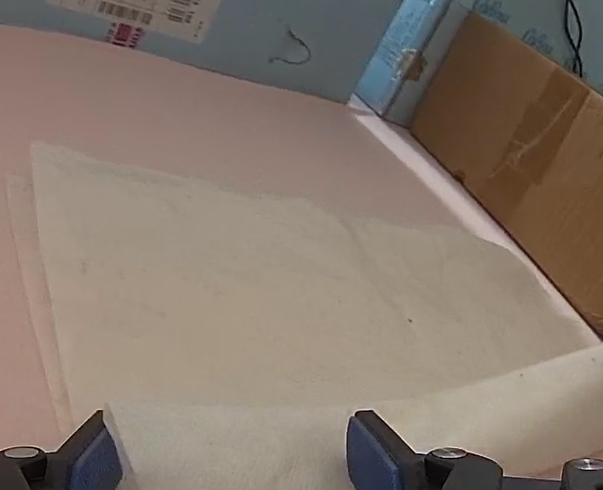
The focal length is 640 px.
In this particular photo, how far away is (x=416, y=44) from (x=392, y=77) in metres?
0.043

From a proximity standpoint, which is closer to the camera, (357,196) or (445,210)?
(357,196)

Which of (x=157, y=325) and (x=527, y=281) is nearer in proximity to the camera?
(x=157, y=325)

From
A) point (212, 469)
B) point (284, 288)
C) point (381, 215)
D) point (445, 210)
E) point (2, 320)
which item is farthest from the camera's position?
point (445, 210)

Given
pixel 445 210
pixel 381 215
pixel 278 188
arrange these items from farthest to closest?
pixel 445 210
pixel 381 215
pixel 278 188

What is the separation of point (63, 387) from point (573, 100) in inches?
17.29

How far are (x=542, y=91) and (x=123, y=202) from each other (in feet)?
1.229

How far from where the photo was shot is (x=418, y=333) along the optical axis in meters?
0.301

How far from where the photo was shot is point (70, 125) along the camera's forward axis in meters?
0.306

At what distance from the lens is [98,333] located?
199 millimetres

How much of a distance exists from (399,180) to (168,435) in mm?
367

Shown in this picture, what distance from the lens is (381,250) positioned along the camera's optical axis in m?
0.350

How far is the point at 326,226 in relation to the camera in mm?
341

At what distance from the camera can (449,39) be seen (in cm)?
59.4

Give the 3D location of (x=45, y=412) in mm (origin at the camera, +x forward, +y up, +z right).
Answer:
(162, -46, -71)

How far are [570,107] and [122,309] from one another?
39.9cm

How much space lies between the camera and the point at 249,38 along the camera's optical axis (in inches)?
19.38

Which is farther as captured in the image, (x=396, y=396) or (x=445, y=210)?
(x=445, y=210)

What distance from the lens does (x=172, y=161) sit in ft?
1.077

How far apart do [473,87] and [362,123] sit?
0.111 meters

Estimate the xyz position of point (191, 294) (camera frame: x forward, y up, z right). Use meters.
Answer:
(0.241, -0.019, -0.042)

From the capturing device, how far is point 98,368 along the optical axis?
186 millimetres

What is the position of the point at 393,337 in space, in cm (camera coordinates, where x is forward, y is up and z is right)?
(28.5, -4.2, 4.2)
